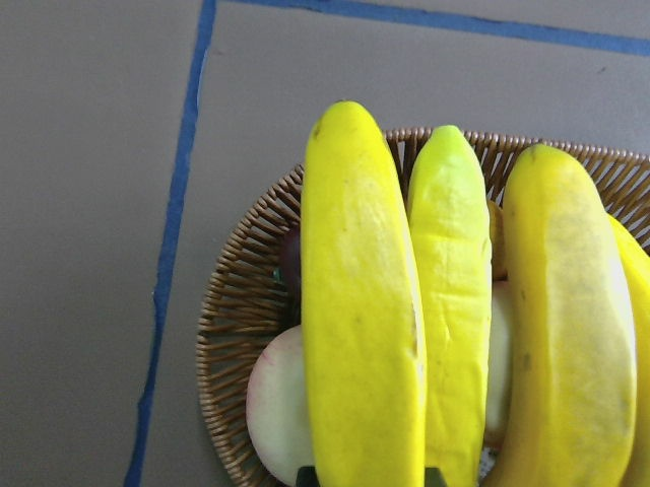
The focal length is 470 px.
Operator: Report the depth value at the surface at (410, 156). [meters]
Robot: about 0.242 m
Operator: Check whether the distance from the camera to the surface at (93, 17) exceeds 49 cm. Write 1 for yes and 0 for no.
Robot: 0
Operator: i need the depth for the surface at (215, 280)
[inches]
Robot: about 9.5 in
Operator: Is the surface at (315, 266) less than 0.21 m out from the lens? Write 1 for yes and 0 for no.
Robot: 1
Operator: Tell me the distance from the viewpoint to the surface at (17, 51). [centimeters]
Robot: about 29.6 cm
